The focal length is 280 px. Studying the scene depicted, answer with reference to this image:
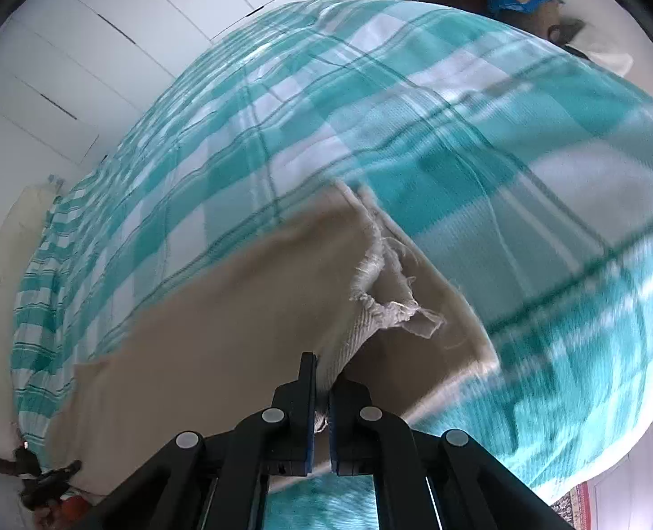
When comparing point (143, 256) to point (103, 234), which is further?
point (103, 234)

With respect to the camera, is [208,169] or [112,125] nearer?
[208,169]

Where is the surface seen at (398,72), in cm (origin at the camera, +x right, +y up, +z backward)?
(7.3, 19.7, -22.3)

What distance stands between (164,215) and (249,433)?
14.84 inches

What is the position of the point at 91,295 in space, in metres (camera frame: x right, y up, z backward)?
(-0.522, -0.053, -0.448)

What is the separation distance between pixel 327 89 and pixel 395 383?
301 mm

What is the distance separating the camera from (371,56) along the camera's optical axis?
10.02 inches

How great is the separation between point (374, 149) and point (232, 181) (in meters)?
0.164

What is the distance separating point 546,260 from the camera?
0.350 ft

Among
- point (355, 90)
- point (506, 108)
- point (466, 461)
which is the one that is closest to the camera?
point (466, 461)

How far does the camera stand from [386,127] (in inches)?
7.95

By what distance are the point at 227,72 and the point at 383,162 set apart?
59.6cm

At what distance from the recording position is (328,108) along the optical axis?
253 mm

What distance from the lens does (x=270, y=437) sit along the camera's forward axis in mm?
61

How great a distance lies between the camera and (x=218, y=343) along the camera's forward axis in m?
0.168

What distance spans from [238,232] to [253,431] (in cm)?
20.1

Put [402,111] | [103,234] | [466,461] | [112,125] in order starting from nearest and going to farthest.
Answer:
[466,461]
[402,111]
[103,234]
[112,125]

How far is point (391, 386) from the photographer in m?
0.107

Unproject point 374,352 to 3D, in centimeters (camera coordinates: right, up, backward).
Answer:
(2.2, -4.0, -12.0)

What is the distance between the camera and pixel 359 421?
0.066 meters

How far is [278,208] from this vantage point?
0.223 meters

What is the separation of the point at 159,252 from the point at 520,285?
37.0 cm

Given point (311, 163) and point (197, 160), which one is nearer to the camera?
point (311, 163)
